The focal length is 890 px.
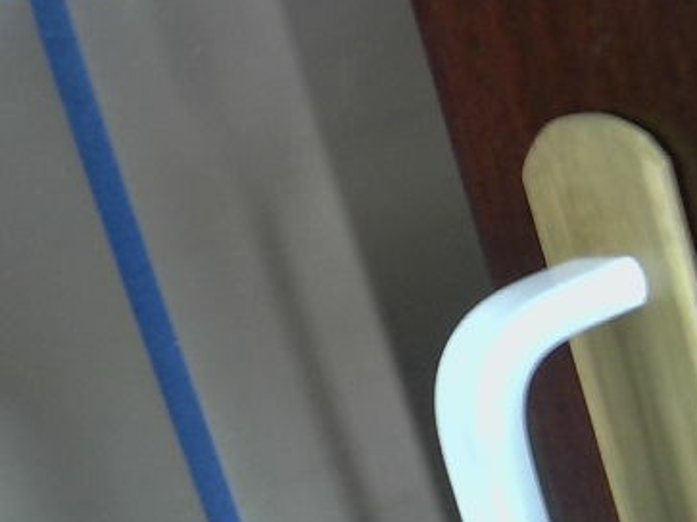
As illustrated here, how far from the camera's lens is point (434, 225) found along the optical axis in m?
0.299

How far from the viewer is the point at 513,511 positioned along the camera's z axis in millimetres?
136

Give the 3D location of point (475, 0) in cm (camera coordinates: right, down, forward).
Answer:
(2.2, -4.5, 16.2)

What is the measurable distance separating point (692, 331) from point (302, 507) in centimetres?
17.0

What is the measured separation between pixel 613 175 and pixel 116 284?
161mm

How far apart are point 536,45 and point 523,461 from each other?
6.8cm

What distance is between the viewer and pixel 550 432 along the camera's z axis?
18.4 cm

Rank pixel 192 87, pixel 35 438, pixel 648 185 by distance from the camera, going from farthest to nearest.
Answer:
pixel 192 87, pixel 35 438, pixel 648 185

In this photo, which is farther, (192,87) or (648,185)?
(192,87)

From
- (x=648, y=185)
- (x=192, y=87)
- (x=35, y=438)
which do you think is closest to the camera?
(x=648, y=185)

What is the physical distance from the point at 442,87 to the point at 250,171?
10.9 centimetres

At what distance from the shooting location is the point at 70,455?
0.253m

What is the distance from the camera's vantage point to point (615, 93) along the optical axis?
0.142 meters

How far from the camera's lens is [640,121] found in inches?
5.49

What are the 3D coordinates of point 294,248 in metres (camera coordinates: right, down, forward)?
(-0.017, -0.004, 0.281)

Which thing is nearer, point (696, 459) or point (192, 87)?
point (696, 459)

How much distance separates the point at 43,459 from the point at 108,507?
2.5 cm

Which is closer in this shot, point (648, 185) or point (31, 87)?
point (648, 185)

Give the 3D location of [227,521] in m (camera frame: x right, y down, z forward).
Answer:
(-0.037, 0.081, 0.270)

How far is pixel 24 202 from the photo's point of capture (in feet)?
0.819

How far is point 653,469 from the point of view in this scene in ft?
0.509

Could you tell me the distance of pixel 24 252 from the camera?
0.818 ft

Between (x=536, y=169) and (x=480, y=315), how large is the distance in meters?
0.032
